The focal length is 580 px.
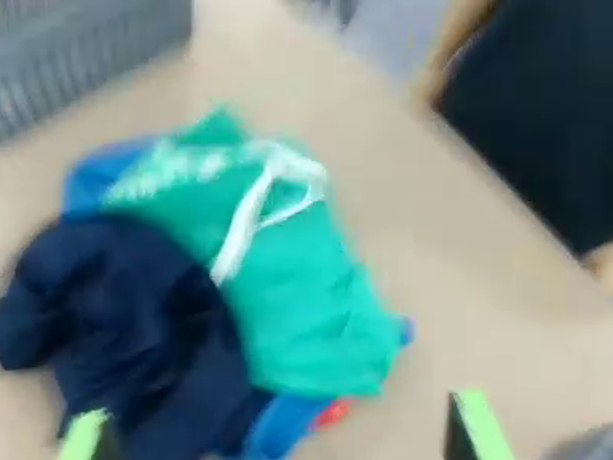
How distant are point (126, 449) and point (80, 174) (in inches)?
10.95

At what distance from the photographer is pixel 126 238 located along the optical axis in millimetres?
435

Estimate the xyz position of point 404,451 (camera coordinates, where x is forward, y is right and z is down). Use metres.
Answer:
(0.485, 0.087, 0.195)

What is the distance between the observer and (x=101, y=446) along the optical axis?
0.404 feet

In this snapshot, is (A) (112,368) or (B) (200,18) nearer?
(A) (112,368)

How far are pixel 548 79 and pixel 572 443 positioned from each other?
1.264 feet

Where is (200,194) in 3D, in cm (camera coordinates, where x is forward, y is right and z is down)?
(49.7, -9.2, -3.2)

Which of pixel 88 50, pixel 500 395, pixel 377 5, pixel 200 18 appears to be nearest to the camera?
pixel 500 395

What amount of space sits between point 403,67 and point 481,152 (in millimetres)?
1164

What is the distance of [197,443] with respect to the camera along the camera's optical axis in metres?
0.408

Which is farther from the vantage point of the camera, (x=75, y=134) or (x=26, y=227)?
(x=75, y=134)

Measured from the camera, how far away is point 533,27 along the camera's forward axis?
0.581 metres

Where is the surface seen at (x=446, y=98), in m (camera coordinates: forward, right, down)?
(0.783, 0.194, -0.185)

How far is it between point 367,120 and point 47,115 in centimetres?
35.7

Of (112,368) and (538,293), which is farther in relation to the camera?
(538,293)

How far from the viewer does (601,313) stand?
0.564 metres

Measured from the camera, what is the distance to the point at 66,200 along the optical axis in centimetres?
54.3

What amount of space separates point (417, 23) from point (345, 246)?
5.462 feet

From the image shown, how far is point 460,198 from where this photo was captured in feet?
1.987

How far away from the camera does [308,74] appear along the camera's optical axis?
662 mm

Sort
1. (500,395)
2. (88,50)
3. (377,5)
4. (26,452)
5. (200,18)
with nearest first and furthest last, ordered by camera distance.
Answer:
(26,452) → (500,395) → (88,50) → (200,18) → (377,5)

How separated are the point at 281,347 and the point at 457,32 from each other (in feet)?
1.711

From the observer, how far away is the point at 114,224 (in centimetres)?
44.6
